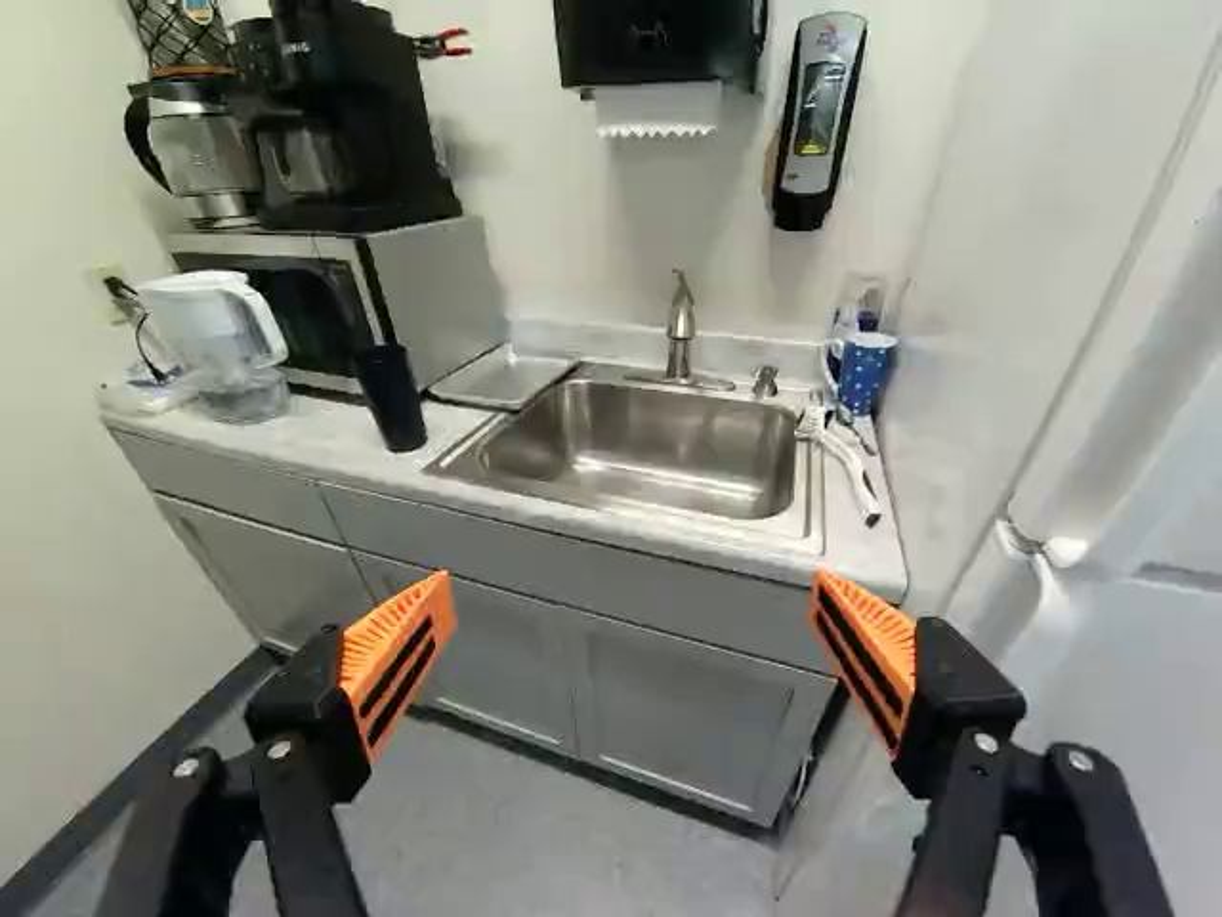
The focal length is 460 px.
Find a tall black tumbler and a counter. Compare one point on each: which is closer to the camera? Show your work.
Tall black tumbler: at (398, 402), depth ≈ 77.1 cm
Counter: at (314, 436), depth ≈ 87.1 cm
Depths: 77.1 < 87.1
Answer: tall black tumbler
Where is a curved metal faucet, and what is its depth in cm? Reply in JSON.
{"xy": [682, 329], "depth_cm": 97.6}
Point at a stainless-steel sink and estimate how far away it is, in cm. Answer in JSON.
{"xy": [631, 451], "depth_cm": 112.8}
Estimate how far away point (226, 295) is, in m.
0.777
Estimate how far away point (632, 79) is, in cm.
69.3
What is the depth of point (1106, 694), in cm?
33.7
